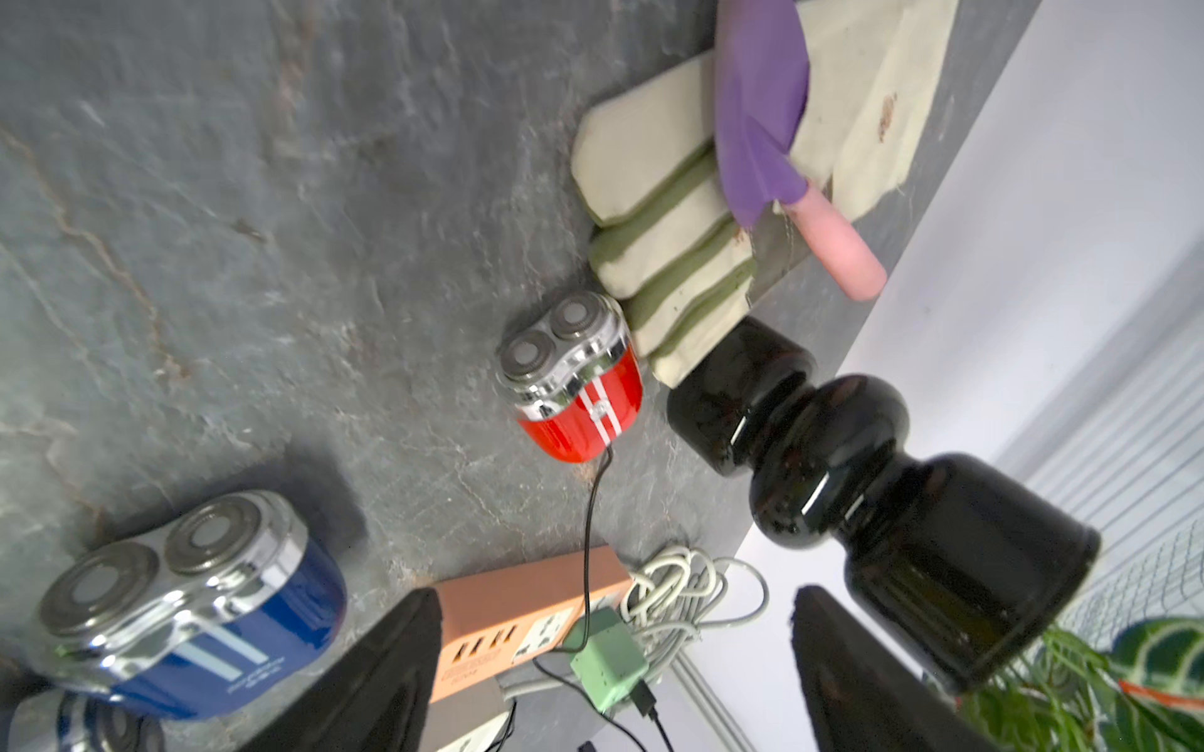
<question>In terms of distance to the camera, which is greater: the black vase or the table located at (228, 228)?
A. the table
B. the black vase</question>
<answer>B</answer>
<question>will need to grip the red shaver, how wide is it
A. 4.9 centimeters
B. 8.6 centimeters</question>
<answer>A</answer>
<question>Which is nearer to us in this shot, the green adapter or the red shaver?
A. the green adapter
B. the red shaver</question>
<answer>B</answer>
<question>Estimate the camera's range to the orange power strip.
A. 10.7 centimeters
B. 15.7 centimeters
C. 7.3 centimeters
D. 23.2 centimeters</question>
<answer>D</answer>
